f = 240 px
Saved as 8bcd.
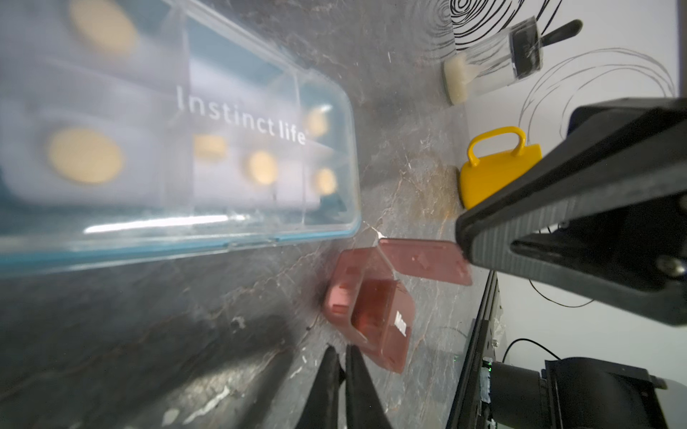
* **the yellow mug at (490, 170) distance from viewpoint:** 328 millimeters
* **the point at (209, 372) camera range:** 75 millimeters
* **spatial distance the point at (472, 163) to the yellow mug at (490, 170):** 25 millimeters
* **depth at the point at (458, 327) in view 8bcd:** 290 millimeters
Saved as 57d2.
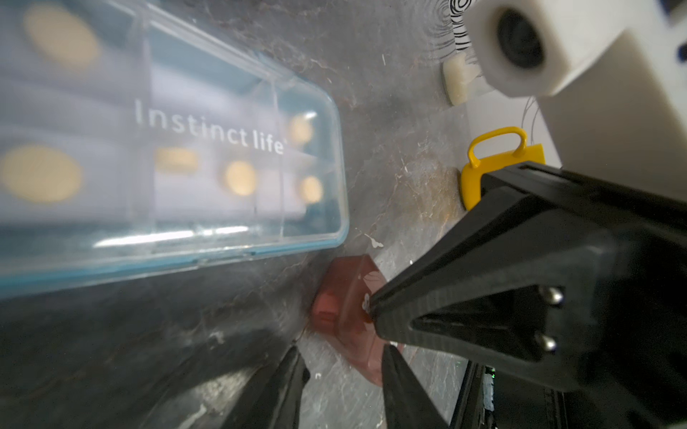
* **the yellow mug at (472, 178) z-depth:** 335 millimeters
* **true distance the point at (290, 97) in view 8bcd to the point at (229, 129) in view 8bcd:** 31 millimeters
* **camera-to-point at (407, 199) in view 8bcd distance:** 211 millimeters
